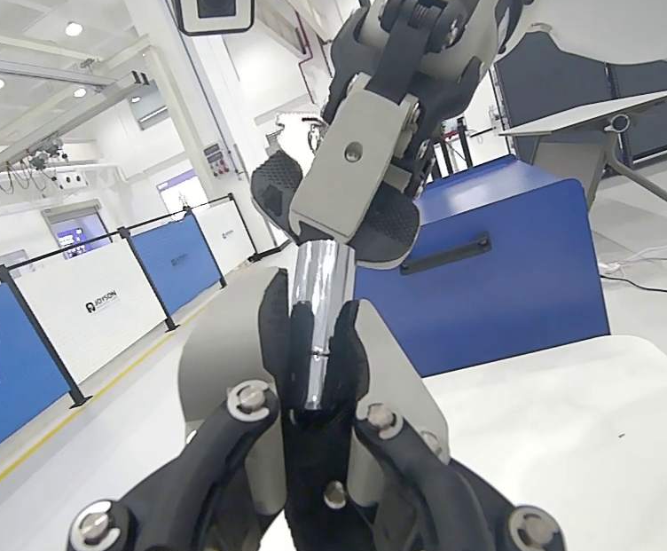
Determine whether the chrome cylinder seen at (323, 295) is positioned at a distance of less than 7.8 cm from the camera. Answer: no
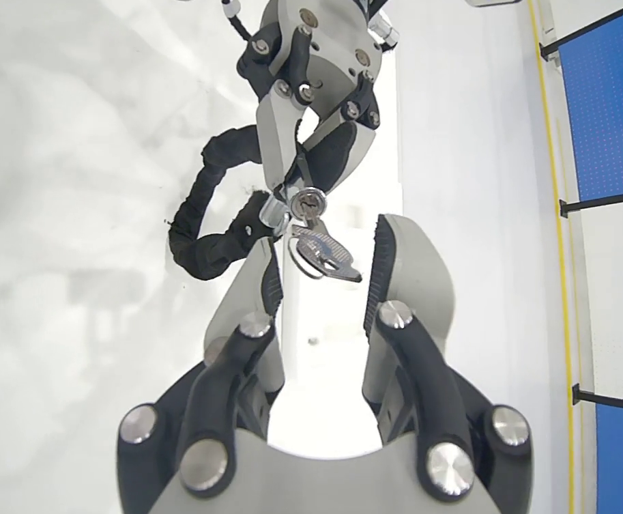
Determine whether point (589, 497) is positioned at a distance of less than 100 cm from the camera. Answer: no
